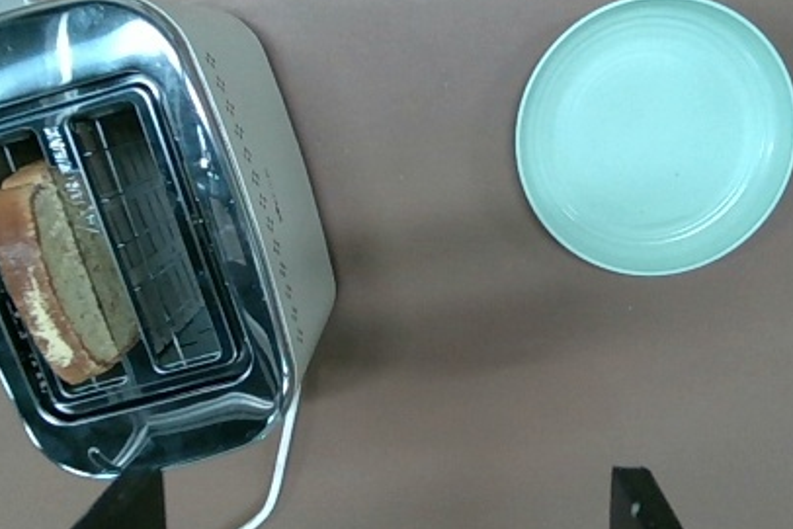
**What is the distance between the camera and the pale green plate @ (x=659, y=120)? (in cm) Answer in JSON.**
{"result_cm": 54.7}

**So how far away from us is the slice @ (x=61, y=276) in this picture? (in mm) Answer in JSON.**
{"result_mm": 348}

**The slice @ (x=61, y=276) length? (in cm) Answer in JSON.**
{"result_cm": 10.2}

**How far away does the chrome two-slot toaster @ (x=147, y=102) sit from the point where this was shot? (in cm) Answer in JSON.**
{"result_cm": 36.4}

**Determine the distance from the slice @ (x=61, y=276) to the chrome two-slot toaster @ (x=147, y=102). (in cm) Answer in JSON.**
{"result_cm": 9.0}

